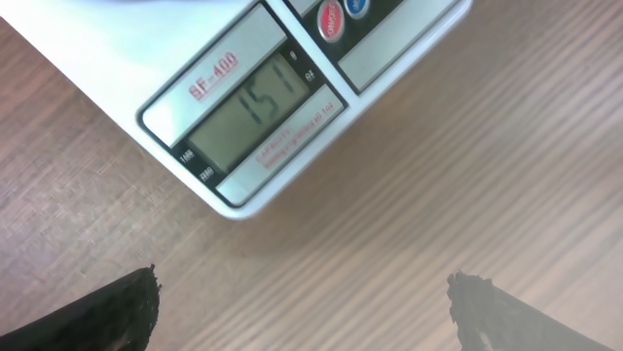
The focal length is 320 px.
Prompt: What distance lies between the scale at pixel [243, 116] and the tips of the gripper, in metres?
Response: 0.07 metres

